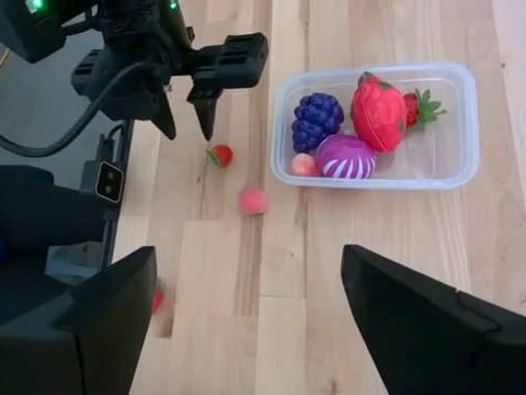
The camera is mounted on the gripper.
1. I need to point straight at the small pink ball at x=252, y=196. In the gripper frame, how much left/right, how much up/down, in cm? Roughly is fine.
right by 3, then down by 7
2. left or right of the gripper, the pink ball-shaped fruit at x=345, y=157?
right
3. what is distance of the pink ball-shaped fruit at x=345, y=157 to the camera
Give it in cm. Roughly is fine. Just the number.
33
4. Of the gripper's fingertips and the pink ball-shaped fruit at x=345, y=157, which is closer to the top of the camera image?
the pink ball-shaped fruit at x=345, y=157
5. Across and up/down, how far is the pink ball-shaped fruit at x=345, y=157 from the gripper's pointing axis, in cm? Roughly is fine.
right by 11, then down by 2
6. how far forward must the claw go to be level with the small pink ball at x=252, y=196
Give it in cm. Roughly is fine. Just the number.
26
